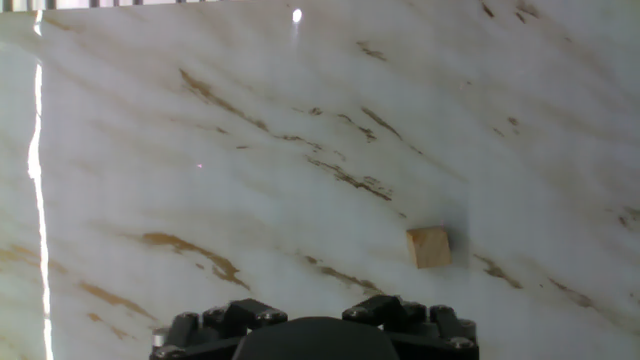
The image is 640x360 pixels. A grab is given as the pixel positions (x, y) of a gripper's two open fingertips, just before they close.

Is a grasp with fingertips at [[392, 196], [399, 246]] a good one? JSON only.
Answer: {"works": false, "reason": "finger_hits_object"}

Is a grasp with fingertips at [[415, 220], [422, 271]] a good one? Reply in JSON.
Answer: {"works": true}

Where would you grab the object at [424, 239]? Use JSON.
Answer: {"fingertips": [[396, 249], [454, 241]]}

